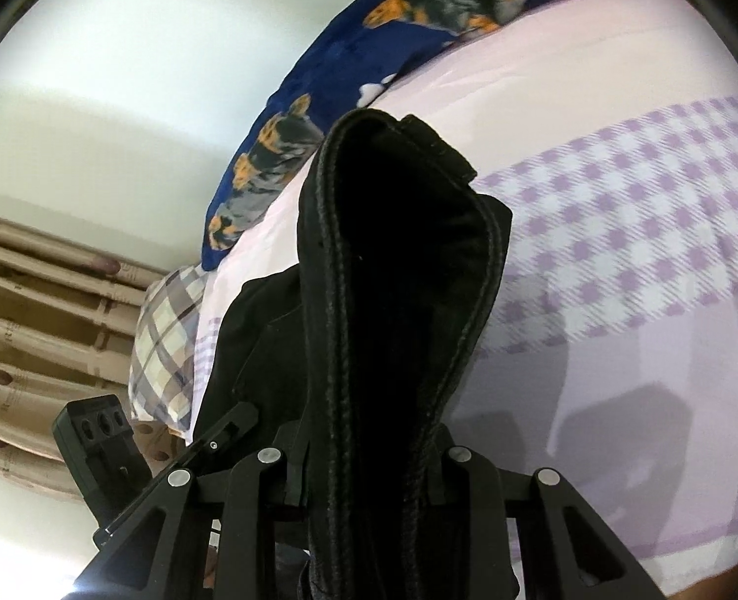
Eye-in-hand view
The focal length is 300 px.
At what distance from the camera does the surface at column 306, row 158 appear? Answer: 453 mm or so.
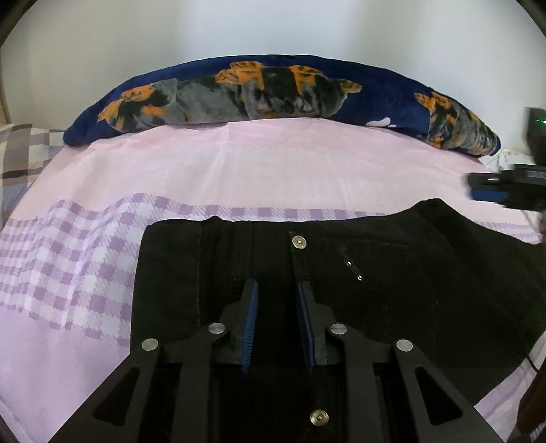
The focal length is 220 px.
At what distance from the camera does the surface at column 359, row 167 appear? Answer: 274 mm or so.
